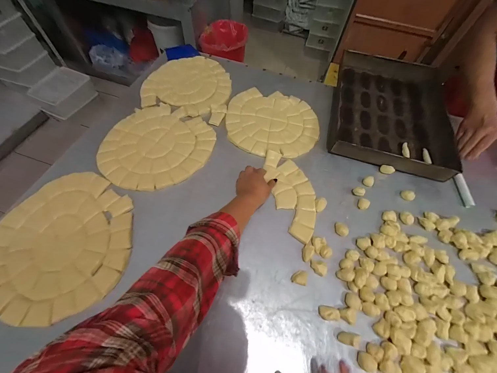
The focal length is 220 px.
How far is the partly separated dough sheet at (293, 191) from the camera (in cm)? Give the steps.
Edge pixels: (270, 149), (306, 244)
Physical size ≈ 27.9 cm
Size in the image = √((306 - 270)² + (244 - 149)²) = 102 px
Depth = focal length · physical size / size in the image = 220 · 27.9 / 102 = 60.2 cm
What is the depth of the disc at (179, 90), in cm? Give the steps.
Edge pixels: (140, 86), (226, 108)
Physical size ≈ 32.1 cm
Size in the image = √((226 - 140)² + (108 - 86)²) = 89 px
Depth = focal length · physical size / size in the image = 220 · 32.1 / 89 = 79.3 cm
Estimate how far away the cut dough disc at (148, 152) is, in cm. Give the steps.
Edge pixels: (99, 146), (214, 146)
Physical size ≈ 34.2 cm
Size in the image = 214 - 99 = 115 px
Depth = focal length · physical size / size in the image = 220 · 34.2 / 115 = 65.4 cm
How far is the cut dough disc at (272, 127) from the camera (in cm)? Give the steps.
Edge pixels: (225, 124), (319, 124)
Physical size ≈ 31.3 cm
Size in the image = 319 - 225 = 94 px
Depth = focal length · physical size / size in the image = 220 · 31.3 / 94 = 73.3 cm
